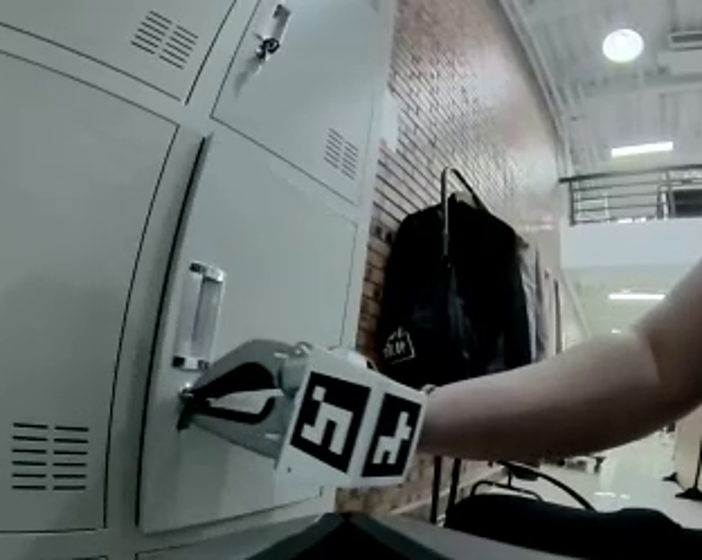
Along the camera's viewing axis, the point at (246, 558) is 0.059 meters out.
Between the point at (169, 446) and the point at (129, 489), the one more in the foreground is the point at (129, 489).
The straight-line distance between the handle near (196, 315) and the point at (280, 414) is 0.163 meters.
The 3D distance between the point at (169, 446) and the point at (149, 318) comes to 0.135 meters.
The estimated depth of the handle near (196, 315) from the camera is 0.349 meters.
